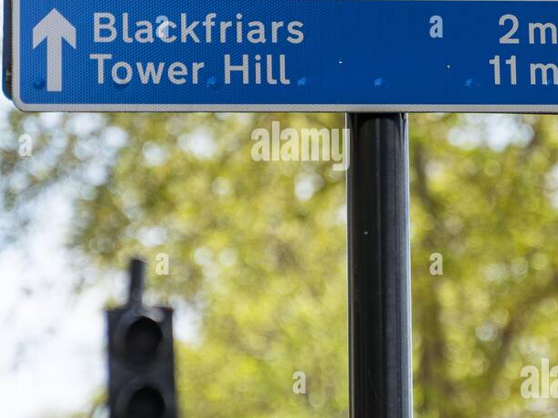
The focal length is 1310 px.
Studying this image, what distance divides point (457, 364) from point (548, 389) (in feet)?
4.84

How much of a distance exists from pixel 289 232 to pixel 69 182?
508 cm

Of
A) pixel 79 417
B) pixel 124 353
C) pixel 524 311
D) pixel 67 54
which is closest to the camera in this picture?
pixel 67 54

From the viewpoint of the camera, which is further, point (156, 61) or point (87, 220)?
point (87, 220)

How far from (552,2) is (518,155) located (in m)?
12.0

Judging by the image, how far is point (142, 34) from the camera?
2867 mm

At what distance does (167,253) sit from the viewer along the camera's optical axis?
14.9 m

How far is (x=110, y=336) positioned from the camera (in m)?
7.24

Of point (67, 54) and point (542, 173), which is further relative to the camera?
point (542, 173)

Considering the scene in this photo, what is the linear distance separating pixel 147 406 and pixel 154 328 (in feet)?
1.55

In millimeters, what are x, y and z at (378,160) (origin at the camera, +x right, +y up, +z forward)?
(215, 106, 2826)

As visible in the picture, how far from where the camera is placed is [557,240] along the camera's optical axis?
595 inches

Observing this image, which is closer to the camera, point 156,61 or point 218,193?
point 156,61

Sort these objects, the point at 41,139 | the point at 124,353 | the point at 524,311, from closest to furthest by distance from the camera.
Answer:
the point at 124,353 < the point at 41,139 < the point at 524,311

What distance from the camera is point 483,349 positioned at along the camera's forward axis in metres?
16.8

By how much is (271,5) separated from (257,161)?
12428 mm

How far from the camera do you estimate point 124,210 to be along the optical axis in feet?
46.6

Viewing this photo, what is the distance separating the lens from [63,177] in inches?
542

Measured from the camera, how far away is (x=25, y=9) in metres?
2.84

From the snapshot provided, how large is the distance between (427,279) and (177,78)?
13188mm

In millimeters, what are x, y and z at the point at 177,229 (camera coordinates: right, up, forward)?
(-1167, -236, 15097)

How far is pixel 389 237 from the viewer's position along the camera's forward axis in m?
2.79

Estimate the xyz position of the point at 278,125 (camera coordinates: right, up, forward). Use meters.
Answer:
(-0.01, 0.92, 14.33)
